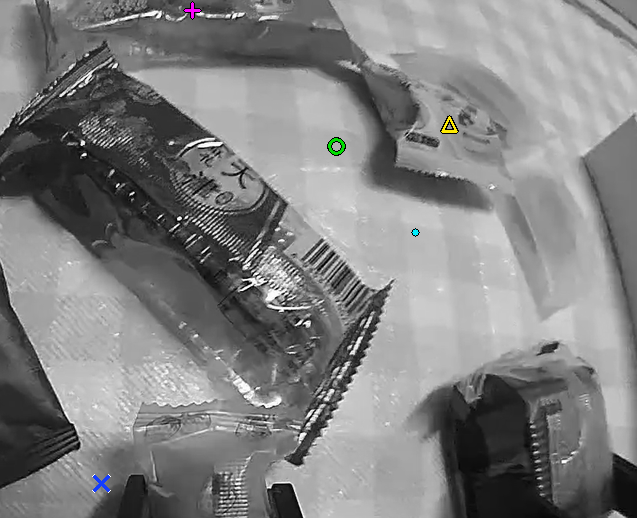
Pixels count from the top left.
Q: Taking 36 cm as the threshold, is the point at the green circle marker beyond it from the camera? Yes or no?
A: no
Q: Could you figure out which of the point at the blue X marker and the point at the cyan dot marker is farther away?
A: the point at the cyan dot marker
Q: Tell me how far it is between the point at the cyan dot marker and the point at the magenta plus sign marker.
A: 11.6 cm
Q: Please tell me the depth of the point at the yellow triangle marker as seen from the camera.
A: 18.8 cm
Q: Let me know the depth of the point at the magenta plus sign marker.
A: 16.6 cm
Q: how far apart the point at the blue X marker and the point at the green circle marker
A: 14.3 cm
